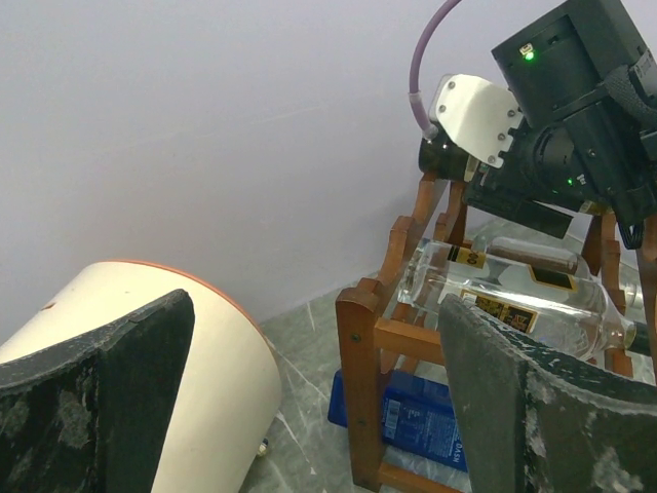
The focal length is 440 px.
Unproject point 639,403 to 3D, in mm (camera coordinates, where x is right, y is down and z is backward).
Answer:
(44, 22, -61)

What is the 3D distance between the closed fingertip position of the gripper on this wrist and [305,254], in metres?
0.53

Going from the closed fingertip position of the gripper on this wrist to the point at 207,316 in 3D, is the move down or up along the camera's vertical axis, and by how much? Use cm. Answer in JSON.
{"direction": "down", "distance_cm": 4.0}

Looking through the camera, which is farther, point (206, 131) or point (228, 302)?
point (206, 131)

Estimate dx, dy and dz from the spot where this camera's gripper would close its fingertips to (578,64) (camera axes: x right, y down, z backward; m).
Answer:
(0.151, -0.125, -0.108)

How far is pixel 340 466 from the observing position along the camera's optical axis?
19.20 inches

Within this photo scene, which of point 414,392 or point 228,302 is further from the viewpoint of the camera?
point 414,392

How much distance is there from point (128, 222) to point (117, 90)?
148mm

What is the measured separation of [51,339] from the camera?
33.2cm

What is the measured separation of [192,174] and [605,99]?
427 mm

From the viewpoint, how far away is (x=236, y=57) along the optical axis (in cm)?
49.6

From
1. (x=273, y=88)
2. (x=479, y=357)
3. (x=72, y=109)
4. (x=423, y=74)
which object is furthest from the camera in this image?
(x=423, y=74)

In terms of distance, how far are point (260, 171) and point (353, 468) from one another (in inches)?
14.43

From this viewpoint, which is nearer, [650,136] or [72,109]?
[650,136]

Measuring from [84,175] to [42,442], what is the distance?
1.540 ft

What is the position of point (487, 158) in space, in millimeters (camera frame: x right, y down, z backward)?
(128, -71, -357)

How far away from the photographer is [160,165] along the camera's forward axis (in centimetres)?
51.0

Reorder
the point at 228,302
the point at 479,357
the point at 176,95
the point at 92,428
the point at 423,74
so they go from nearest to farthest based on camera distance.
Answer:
the point at 92,428, the point at 479,357, the point at 228,302, the point at 176,95, the point at 423,74

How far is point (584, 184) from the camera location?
0.910ft

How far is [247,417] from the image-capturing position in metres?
0.38

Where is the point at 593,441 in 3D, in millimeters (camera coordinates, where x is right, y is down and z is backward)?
(37, 27, -61)

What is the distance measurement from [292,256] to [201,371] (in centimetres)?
33.4

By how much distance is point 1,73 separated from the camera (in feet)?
1.33

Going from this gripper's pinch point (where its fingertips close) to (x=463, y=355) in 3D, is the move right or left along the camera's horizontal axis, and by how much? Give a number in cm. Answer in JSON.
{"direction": "right", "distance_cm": 4.1}

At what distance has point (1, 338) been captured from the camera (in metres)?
0.51

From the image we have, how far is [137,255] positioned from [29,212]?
0.400ft

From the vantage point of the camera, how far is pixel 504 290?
0.43 m
